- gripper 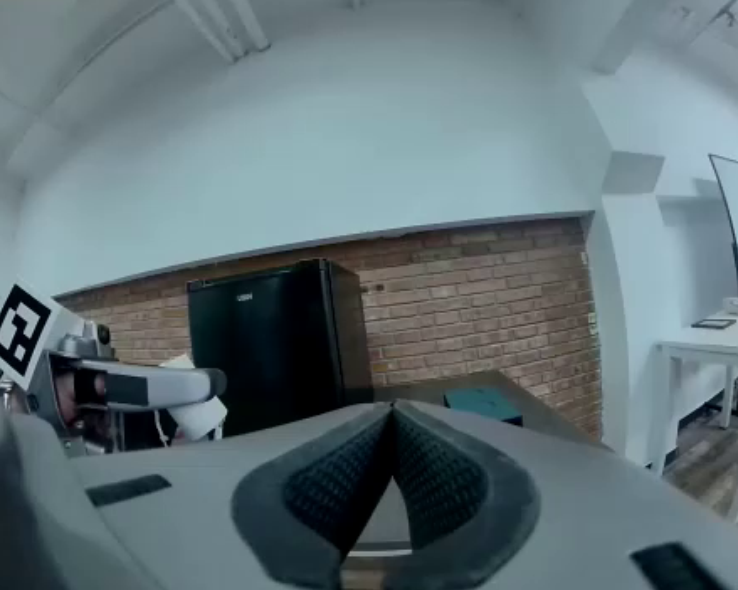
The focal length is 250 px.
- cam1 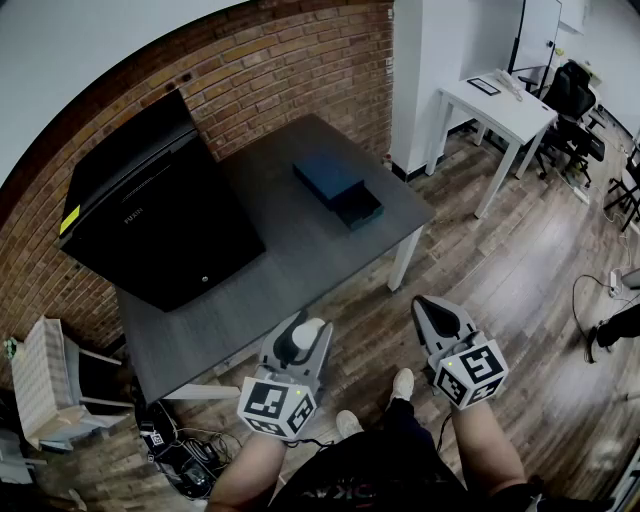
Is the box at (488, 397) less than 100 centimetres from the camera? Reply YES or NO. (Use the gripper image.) YES.
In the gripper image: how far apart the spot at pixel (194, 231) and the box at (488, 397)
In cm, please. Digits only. 144.0
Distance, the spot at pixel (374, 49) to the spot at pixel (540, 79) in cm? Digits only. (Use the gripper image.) 96.6
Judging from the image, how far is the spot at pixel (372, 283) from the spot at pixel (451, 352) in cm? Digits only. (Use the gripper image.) 47.4
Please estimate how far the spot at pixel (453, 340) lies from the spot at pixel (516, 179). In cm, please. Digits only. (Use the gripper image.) 78.7
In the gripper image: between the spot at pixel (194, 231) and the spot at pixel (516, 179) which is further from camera spot at pixel (194, 231)
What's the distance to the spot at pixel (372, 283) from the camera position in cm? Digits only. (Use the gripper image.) 115.1
